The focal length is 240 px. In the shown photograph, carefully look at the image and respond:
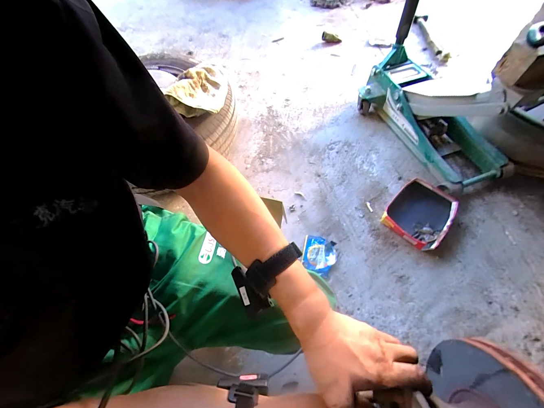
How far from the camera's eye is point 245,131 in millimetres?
990

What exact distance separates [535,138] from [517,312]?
56.1 centimetres

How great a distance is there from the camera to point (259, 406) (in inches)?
10.68

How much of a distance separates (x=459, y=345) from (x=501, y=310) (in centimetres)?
51.2

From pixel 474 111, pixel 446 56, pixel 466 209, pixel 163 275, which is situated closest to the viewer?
pixel 163 275

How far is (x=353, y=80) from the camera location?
119.4cm

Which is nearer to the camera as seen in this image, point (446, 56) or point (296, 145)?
point (296, 145)

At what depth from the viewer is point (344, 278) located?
692 millimetres

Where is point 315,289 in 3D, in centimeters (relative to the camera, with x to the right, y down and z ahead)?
(5.3, 10.3, 28.7)

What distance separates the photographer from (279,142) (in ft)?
3.124

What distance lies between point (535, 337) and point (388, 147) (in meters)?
0.680

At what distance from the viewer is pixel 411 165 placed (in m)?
0.876

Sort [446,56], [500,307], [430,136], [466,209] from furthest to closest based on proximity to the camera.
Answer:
[446,56] > [430,136] > [466,209] > [500,307]

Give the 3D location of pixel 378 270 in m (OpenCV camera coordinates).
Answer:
(0.315, 0.196, 0.699)

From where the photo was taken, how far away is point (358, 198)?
32.07 inches

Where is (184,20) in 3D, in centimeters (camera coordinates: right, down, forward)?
(-52.2, -109.5, 142.2)

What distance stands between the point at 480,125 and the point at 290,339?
1109mm

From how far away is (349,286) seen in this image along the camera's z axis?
2.225 ft

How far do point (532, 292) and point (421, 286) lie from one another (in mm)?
289

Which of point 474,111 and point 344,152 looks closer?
point 474,111

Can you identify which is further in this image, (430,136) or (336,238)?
(430,136)

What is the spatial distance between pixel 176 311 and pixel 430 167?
35.45 inches

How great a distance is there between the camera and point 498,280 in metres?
0.668
